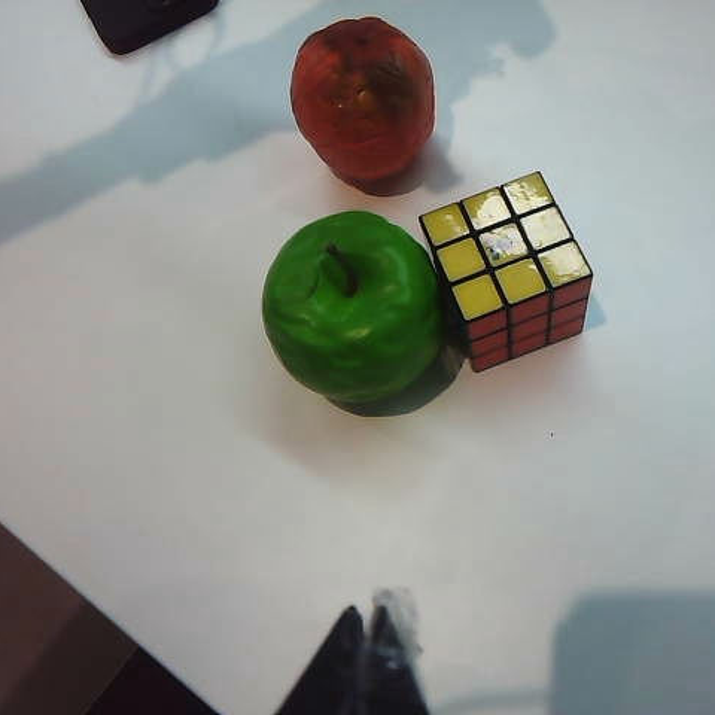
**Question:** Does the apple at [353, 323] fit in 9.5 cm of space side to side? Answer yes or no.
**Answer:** Yes

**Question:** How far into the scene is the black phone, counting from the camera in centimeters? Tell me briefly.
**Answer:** The black phone sits about 42.6 cm away.

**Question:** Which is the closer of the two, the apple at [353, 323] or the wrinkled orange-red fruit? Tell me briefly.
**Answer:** The nearer one is the apple.

